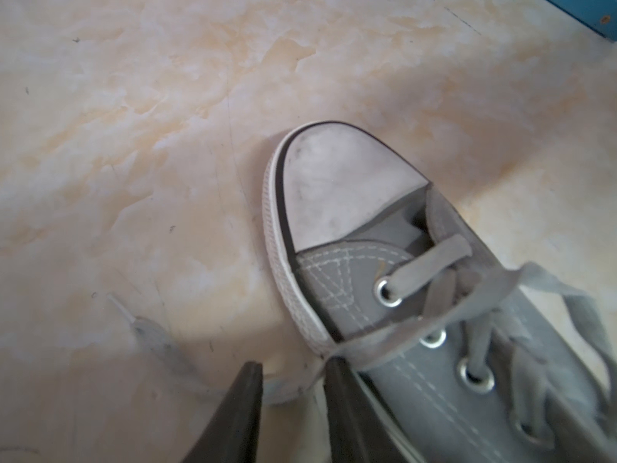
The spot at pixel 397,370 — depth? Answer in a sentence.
The distance between the camera and the spot at pixel 397,370 comes out to 8.0 cm.
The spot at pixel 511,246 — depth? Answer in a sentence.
The distance between the camera and the spot at pixel 511,246 comes out to 15.4 cm.
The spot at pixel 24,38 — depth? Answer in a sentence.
The distance between the camera and the spot at pixel 24,38 comes out to 15.7 cm.
